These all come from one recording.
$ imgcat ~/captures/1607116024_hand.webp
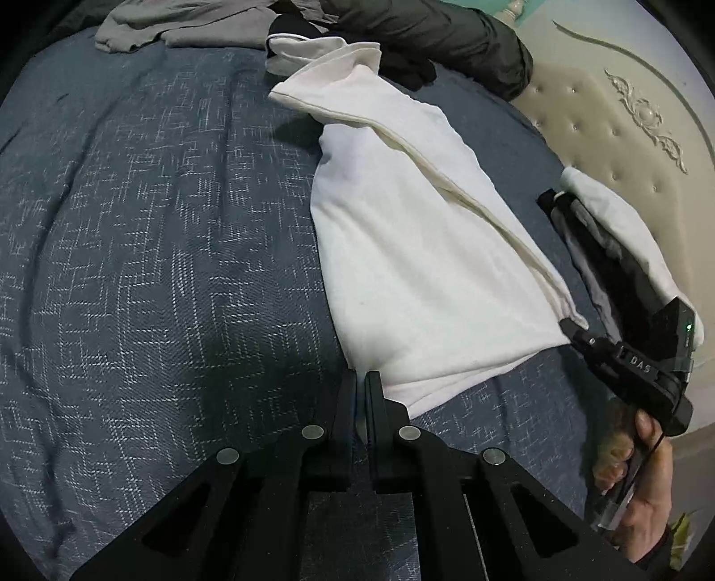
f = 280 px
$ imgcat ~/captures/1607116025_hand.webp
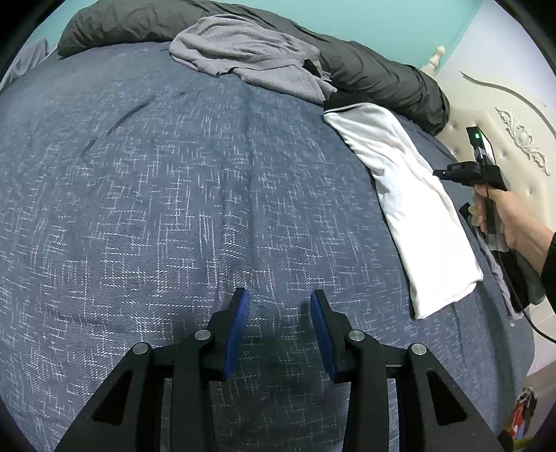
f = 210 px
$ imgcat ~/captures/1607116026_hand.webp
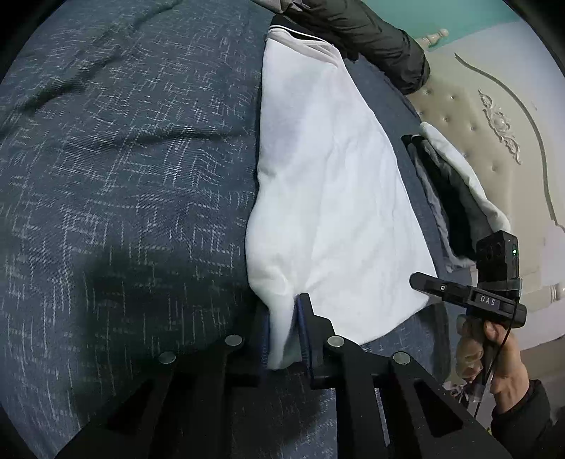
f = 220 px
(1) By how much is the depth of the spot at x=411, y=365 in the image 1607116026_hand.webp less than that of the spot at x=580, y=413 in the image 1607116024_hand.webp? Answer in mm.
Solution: 150
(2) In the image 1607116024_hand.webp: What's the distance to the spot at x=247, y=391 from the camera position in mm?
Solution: 109
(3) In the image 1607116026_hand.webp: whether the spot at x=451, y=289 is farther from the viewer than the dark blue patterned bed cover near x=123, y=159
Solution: yep
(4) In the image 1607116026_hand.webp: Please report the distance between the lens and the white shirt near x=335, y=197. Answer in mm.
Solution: 161
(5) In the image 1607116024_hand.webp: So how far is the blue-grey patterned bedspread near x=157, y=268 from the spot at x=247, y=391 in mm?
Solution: 70
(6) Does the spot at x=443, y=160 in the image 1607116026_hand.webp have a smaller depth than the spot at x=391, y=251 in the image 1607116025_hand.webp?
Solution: nope
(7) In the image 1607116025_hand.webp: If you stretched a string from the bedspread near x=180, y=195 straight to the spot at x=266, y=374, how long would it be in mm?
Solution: 137
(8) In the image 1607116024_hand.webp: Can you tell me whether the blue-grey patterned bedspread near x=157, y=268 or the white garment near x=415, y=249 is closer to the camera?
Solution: blue-grey patterned bedspread
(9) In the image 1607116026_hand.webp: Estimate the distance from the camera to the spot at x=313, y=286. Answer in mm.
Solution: 132
